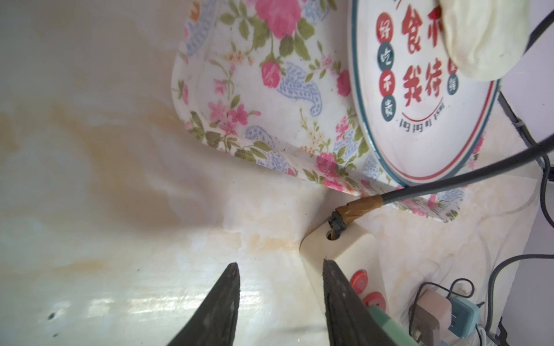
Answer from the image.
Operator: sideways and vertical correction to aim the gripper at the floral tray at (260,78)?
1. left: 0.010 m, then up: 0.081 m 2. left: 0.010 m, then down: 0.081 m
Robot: 1.
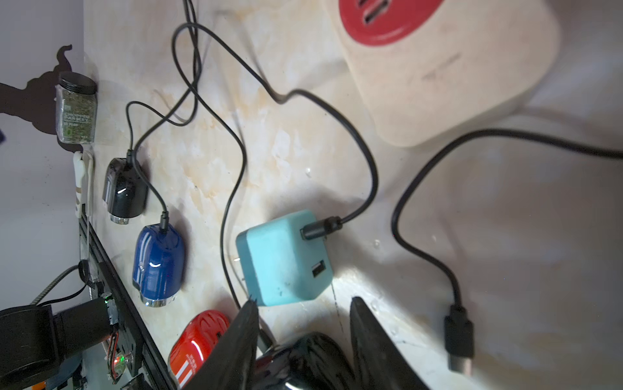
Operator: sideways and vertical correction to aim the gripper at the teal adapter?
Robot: left: 0.009 m, then up: 0.006 m
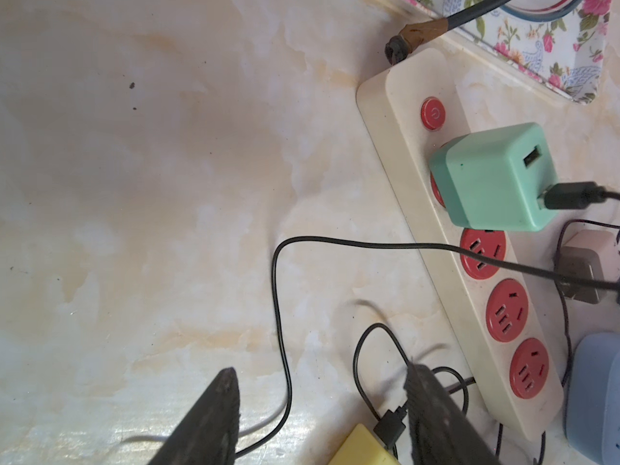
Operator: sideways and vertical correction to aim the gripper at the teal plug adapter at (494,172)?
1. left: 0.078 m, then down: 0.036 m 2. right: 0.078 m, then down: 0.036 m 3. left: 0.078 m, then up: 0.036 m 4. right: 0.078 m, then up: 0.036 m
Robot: 4.
